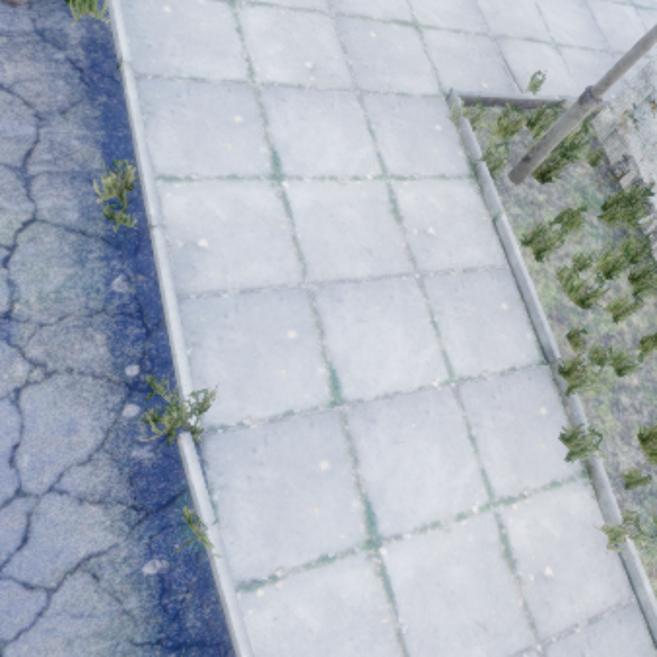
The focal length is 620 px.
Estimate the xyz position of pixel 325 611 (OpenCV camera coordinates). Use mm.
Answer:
(18, 1796, 4076)

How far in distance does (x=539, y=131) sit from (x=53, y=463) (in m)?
5.45

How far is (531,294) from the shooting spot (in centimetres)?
543

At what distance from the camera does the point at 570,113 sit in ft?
17.0

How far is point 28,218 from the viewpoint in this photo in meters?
4.57

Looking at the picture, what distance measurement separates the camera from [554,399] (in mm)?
5224

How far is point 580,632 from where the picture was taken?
4.46m

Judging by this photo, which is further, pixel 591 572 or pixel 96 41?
pixel 96 41

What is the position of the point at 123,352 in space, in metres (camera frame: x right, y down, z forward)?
(-1.30, 0.15, 4.38)

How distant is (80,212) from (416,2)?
14.7 ft

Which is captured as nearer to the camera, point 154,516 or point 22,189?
point 154,516

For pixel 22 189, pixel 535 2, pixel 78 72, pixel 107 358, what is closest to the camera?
pixel 107 358

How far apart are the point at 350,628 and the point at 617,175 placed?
5.53 metres

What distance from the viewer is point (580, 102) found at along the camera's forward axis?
16.6 ft

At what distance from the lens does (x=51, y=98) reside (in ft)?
16.4

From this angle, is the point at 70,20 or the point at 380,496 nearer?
the point at 380,496

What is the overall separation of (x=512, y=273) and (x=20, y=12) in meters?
4.55

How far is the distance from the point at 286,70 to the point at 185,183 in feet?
5.39

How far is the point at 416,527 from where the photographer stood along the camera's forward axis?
4.44 meters

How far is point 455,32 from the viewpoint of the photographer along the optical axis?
22.4 ft

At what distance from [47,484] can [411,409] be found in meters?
2.42

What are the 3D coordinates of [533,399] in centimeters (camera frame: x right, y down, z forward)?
(179, 61, 516)

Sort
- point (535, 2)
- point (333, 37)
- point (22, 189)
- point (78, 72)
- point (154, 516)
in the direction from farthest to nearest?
1. point (535, 2)
2. point (333, 37)
3. point (78, 72)
4. point (22, 189)
5. point (154, 516)
